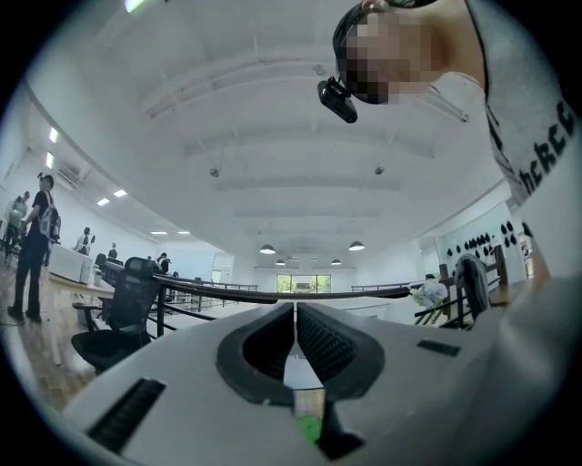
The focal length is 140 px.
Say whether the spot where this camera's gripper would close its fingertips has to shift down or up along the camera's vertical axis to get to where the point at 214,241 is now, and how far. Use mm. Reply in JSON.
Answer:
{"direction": "down", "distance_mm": 238}

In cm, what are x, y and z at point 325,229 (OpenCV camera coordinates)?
(127.9, -12.1, 514.6)

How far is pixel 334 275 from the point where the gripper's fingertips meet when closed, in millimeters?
6632

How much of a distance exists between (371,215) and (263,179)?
3703 mm

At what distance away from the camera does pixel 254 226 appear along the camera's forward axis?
5.084m

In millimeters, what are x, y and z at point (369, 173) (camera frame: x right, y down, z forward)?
(1903, -1458, 2929)

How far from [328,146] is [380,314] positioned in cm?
291.6

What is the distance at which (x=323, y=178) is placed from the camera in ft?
10.666

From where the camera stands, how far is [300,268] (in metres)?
6.338

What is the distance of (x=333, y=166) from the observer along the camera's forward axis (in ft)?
9.433

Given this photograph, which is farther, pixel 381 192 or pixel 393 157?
pixel 381 192

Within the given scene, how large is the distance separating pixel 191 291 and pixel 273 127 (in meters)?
2.700

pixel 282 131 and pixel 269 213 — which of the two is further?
pixel 269 213

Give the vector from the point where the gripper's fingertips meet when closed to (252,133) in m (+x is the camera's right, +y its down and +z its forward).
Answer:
(-0.745, -1.925, 2.076)

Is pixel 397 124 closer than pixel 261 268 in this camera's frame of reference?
Yes

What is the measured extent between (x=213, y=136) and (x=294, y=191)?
7.615 ft

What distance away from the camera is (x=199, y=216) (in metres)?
3.539

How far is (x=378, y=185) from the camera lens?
321.0cm

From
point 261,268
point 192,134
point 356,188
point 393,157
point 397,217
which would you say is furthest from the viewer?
point 261,268

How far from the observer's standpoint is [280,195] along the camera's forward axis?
3763mm

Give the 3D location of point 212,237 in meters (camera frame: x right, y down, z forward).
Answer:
(-2.609, 0.136, 4.139)

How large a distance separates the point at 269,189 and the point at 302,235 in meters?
2.501

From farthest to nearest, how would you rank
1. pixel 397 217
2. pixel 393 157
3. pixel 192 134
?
pixel 397 217
pixel 393 157
pixel 192 134

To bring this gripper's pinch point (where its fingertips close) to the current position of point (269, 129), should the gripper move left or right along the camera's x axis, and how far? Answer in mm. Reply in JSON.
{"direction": "left", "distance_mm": 410}

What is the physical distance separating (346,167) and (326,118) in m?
1.240

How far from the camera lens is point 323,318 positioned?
77 mm

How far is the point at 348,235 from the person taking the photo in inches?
214.20
